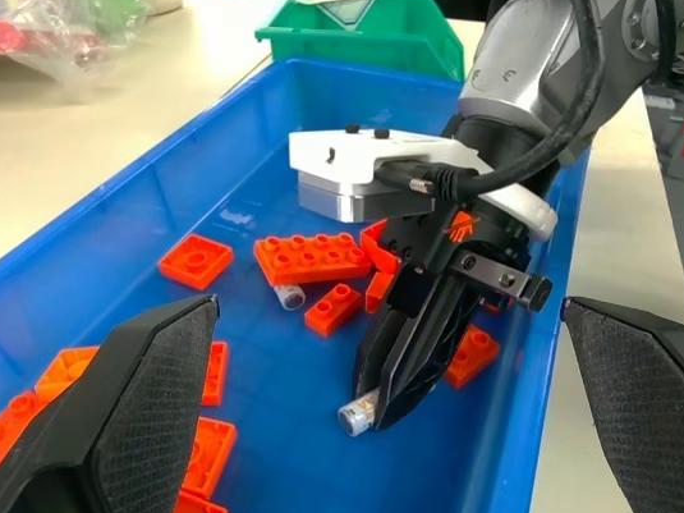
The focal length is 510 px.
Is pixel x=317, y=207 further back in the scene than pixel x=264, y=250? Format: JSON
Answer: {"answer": false}
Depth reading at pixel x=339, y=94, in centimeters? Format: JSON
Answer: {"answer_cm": 39.2}
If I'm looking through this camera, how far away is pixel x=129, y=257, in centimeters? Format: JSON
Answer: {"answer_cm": 28.4}
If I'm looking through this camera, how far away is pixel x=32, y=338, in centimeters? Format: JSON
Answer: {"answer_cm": 23.7}
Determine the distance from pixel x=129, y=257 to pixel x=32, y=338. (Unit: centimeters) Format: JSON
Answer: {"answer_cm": 6.7}
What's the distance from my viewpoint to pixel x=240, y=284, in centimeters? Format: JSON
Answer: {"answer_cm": 28.7}
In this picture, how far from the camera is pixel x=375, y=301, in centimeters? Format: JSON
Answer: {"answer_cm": 26.3}
